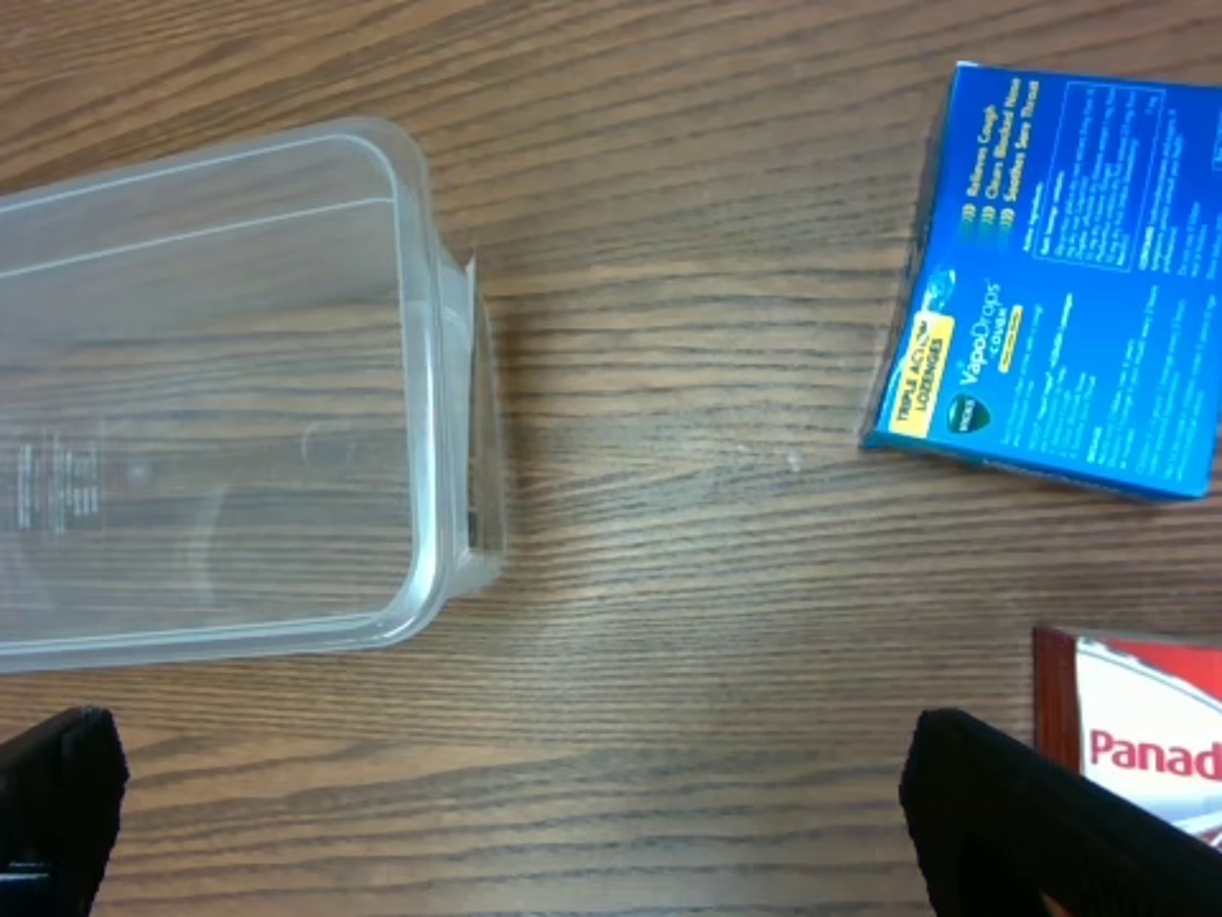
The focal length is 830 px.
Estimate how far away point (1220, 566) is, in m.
0.23
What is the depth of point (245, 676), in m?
0.31
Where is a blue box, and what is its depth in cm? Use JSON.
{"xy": [1101, 179], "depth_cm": 22.5}
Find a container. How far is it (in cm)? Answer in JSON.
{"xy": [98, 408], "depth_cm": 34.1}
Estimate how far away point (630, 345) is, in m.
0.29
